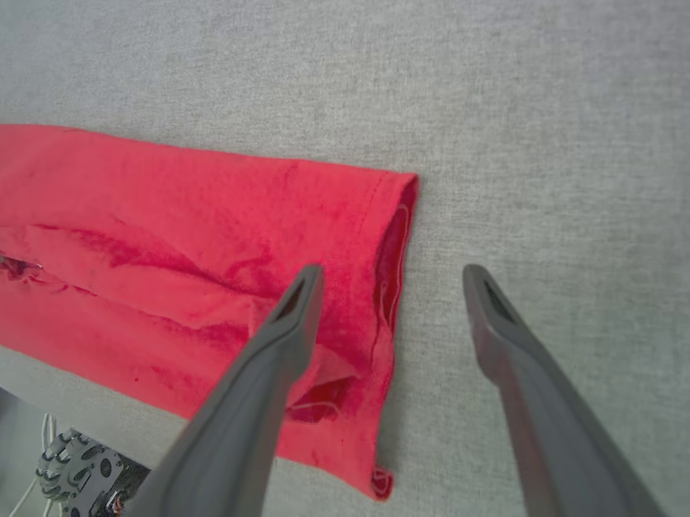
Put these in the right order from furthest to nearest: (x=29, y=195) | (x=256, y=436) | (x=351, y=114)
(x=29, y=195) → (x=351, y=114) → (x=256, y=436)

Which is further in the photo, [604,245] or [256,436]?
[604,245]

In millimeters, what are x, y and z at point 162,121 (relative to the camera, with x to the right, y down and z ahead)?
(-103, -78, 211)

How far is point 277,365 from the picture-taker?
0.079 metres

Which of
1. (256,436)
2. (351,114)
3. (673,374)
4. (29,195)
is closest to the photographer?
(256,436)

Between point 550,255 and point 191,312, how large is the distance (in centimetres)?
15.5

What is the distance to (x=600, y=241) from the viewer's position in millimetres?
113

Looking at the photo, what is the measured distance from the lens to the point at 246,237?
6.54 inches

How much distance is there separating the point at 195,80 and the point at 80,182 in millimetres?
89

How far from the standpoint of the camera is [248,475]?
0.064 m

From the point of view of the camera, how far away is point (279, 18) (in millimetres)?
182

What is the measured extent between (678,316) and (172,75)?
266mm

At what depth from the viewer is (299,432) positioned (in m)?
0.159

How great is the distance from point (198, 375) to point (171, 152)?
0.372 feet

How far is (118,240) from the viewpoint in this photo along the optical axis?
206mm

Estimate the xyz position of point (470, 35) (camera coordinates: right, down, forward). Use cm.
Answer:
(5.2, -9.3, 13.8)

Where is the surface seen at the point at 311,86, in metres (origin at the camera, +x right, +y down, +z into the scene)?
(-0.015, -0.082, 0.168)

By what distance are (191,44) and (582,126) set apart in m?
0.209

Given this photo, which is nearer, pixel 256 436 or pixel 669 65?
pixel 256 436

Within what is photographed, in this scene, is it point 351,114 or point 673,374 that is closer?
point 673,374

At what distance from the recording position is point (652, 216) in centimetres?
10.6

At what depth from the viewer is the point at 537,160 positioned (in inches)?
4.85

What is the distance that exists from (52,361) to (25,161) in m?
0.128
